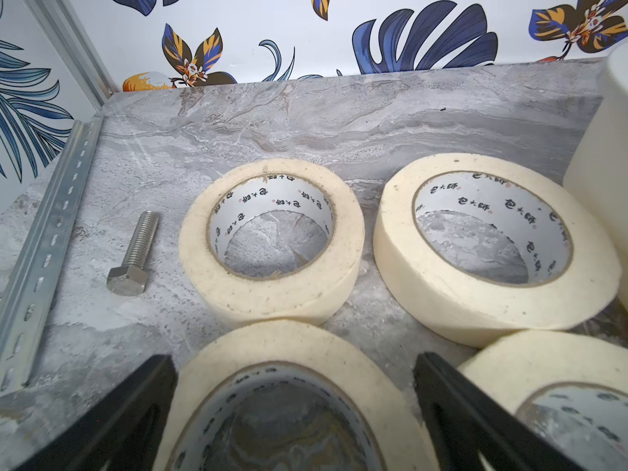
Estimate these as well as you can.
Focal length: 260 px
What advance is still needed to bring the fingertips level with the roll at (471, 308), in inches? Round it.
1 inch
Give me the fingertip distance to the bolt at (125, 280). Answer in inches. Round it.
5 inches
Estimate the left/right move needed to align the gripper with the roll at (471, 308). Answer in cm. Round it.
right: 8 centimetres
